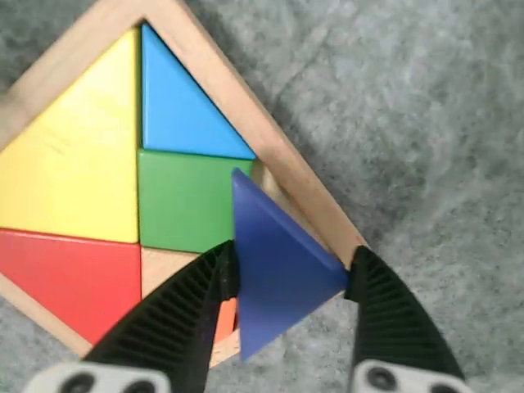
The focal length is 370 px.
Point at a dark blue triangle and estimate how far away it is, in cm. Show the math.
Location: (278, 262)
Endpoints: (239, 264), (338, 259)
Span in the image = sqrt((338 - 239)^2 + (264 - 259)^2) = 99 px
True span: about 3.2 cm
Distance from the camera = focal length * true span / span in the image = 370 * 3.2 / 99 = 12.0 cm
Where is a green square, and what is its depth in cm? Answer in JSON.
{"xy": [184, 201], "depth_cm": 12.1}
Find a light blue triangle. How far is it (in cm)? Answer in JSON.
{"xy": [181, 98], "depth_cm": 10.8}
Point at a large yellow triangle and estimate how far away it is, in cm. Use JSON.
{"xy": [74, 164], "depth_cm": 11.9}
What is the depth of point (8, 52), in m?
0.112
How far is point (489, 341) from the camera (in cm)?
16.1
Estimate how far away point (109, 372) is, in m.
0.073
